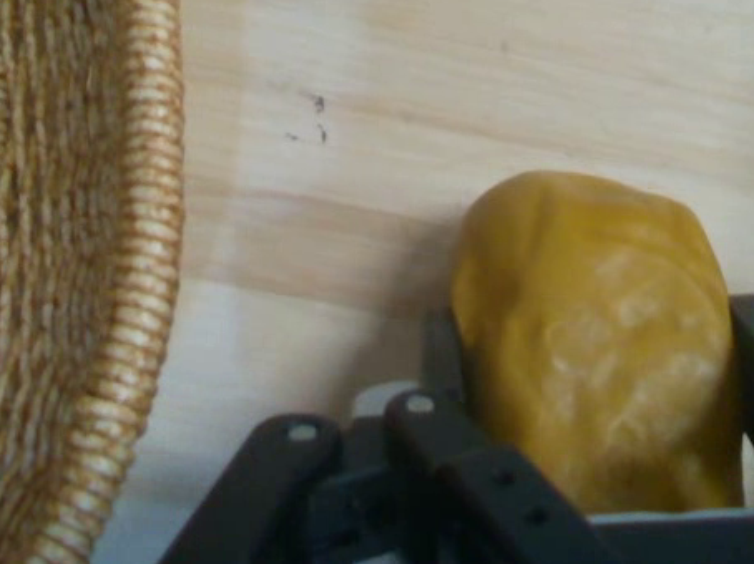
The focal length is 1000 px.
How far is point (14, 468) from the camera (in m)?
0.199
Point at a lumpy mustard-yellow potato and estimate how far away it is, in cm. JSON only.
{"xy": [598, 339], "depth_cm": 16.1}
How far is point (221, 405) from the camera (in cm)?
22.2
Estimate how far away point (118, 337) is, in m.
0.149
